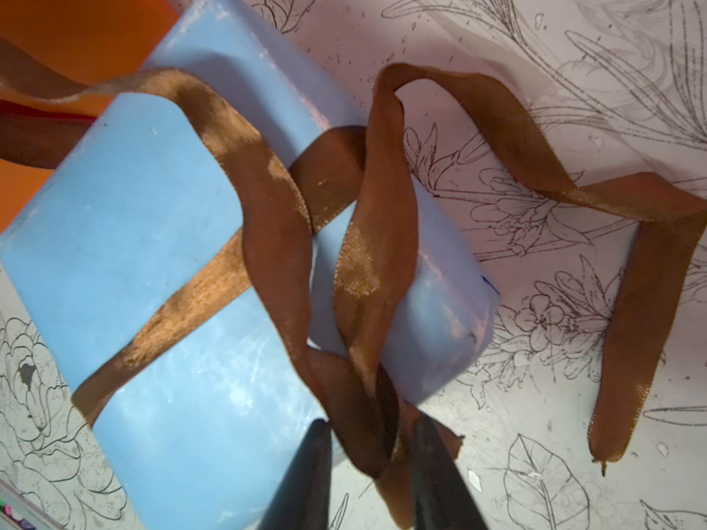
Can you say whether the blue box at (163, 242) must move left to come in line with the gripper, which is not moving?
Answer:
no
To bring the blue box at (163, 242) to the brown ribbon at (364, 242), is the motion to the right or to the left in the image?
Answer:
right
